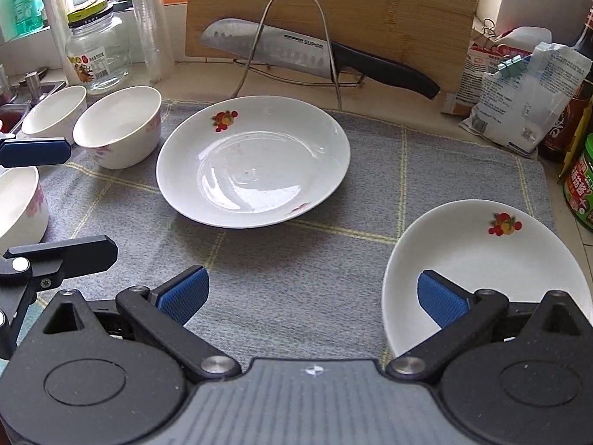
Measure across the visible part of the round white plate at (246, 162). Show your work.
True span ≈ 18.0 cm
Edges: (156, 170), (350, 153)
Span in pixels = sqrt((350 - 156)^2 + (170 - 153)^2) = 195 px
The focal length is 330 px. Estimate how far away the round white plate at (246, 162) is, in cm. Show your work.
Depth = focal length * true span / span in pixels = 330 * 18.0 / 195 = 30.5 cm
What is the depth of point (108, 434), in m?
0.032
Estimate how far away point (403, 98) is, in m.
0.425
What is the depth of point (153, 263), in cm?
24.5
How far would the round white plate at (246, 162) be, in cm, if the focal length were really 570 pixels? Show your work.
Depth = focal length * true span / span in pixels = 570 * 18.0 / 195 = 52.6 cm
